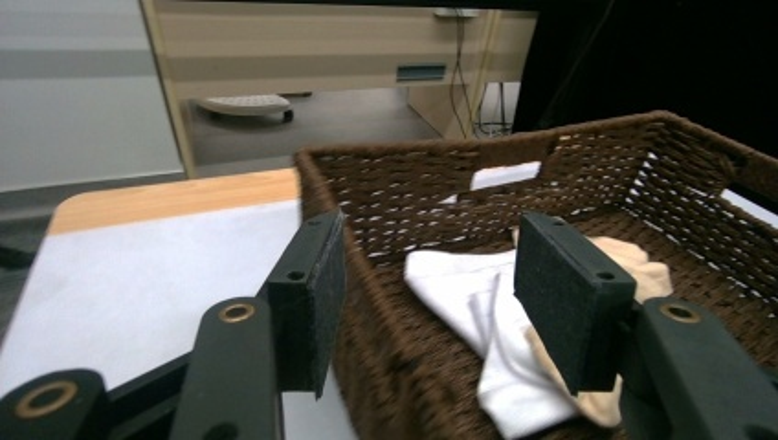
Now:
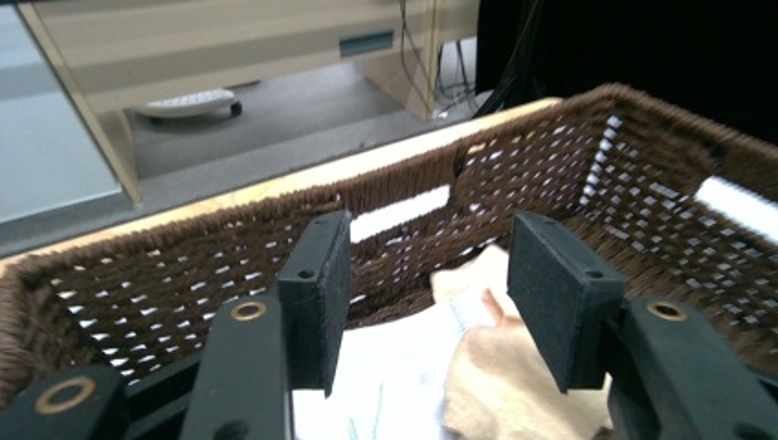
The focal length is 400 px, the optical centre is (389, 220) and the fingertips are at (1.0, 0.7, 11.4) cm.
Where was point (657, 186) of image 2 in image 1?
[691, 188]
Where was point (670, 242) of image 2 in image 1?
[696, 233]
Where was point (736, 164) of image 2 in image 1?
[754, 170]
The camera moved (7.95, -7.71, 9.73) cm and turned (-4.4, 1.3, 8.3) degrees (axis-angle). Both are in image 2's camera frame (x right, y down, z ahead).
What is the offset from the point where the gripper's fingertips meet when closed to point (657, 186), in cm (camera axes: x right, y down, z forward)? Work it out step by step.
Match in image 1: (691, 188)
Lens distortion: small
With the camera's turn undone = (691, 188) rotated by (4.4, -1.3, -8.3) degrees = (671, 115)
Disparity in y = 115 − 186 = -71 px
Pixels from centre = 115 − 220 = -105 px
Depth = (focal length × move down − pixels from centre × move ahead) / disparity = (400 × (-7.71) − (-105) × 9.73) / (-71) = (-3084 − (-1021.65)) / (-71) = -2062.35 / (-71) = 29.0 cm
Right of the camera ≈ 19.7 cm
Down from the camera ≈ -2.5 cm
Offset = (right, down, depth) − fingertips = (19.7, -2.5, 29.0) − (1.0, 0.7, 11.4) = (18.7, -3.2, 17.6) cm
If I closed now, would that point be between the fingertips? no
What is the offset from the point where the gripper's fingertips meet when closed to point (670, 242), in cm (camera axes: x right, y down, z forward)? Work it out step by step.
Match in image 1: (696, 233)
Lens distortion: small
With the camera's turn undone = (696, 233) rotated by (4.4, -1.3, -8.3) degrees = (680, 159)
Disparity in y = 159 − 242 = -83 px
Pixels from centre = 159 − 220 = -61 px
Depth = (focal length × move down − pixels from centre × move ahead) / disparity = (400 × (-7.71) − (-61) × 9.73) / (-83) = (-3084 − (-593.53)) / (-83) = -2490.47 / (-83) = 30.0 cm
Right of the camera ≈ 21.3 cm
Down from the camera ≈ 1.7 cm
Offset = (right, down, depth) − fingertips = (21.3, 1.7, 30.0) − (1.0, 0.7, 11.4) = (20.3, 1.0, 18.6) cm
If I closed now, would that point be between the fingertips? no
